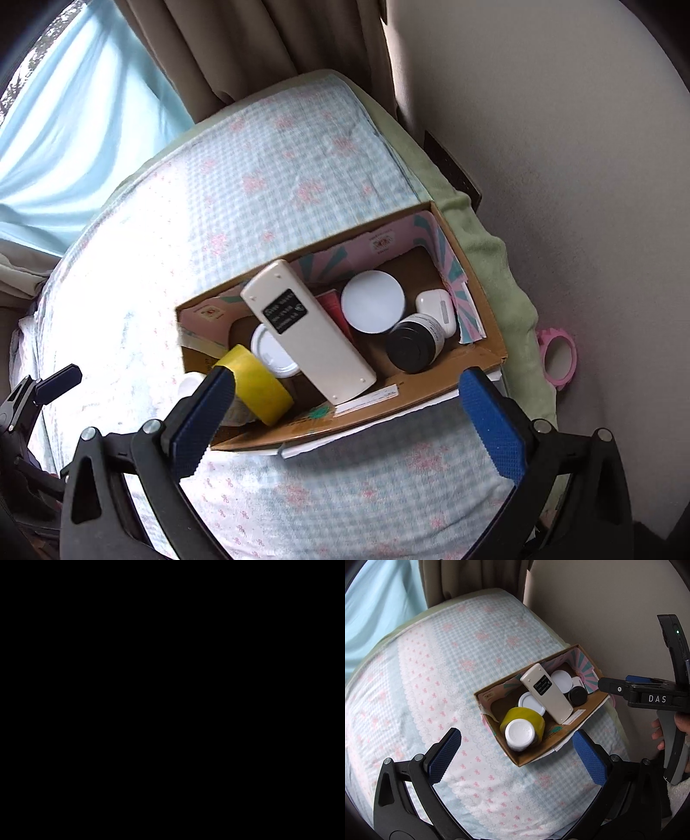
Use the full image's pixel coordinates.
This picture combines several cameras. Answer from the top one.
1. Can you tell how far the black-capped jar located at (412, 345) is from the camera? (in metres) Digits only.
0.256
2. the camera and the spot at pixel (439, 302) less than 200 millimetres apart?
no
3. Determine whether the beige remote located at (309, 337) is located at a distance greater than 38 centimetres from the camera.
no
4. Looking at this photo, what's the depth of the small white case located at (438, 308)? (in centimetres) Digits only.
28.9
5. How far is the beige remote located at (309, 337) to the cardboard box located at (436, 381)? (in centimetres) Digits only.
12.6
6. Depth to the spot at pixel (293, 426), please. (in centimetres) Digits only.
24.3
